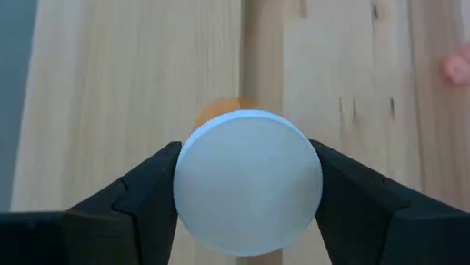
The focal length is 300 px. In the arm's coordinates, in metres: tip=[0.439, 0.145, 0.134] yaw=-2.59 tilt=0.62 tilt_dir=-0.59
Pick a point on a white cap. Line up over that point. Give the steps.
White cap: pixel (248, 182)
Spot straight below the gripper: (241, 155)
Gap right in the picture ≈ 0.006 m
Gap up in the picture ≈ -0.009 m
Picture right, in the arm's axes = (cos(yaw), sin(yaw)) = (cos(-2.59), sin(-2.59)) = (-0.852, -0.524)
Picture up, in the arm's axes = (-sin(yaw), cos(yaw)) = (0.524, -0.852)
Move = gap right × picture right + gap up × picture up = 0.006 × (-0.852, -0.524) + (-0.009) × (0.524, -0.852) = (-0.010, 0.005) m
Goal = tip + move = (0.439, 0.145) + (-0.010, 0.005) = (0.429, 0.150) m
Length of the move = √((-0.010)² + 0.005²) = 0.011 m
Lined up to begin with (within 0.02 m)? 0.011 < 0.02, so yes
